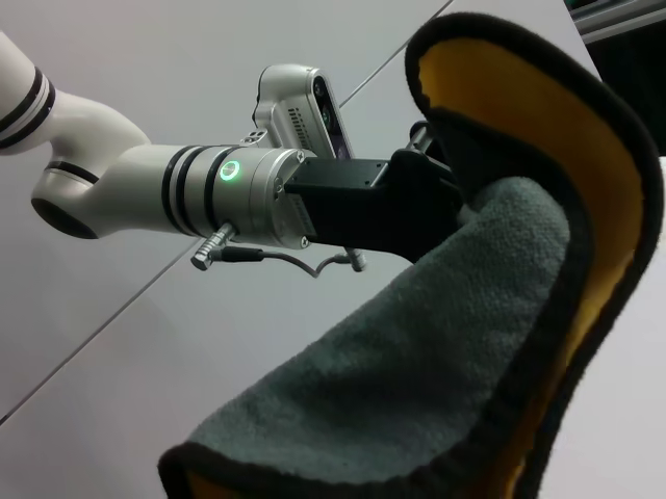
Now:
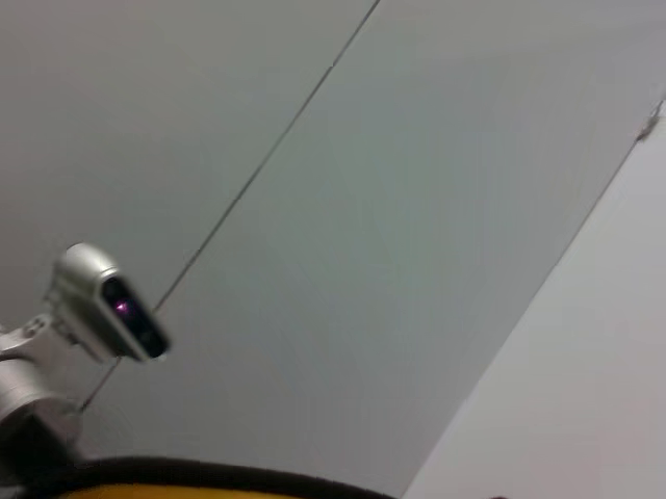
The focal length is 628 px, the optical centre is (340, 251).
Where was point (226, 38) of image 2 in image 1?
[217, 86]
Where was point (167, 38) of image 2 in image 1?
[161, 73]
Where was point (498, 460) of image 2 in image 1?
out of view
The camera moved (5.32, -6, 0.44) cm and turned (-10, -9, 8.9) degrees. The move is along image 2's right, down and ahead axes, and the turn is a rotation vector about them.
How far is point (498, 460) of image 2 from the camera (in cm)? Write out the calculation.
Same point in image 1: out of view, so can't triangulate
Estimated depth: about 70.1 cm
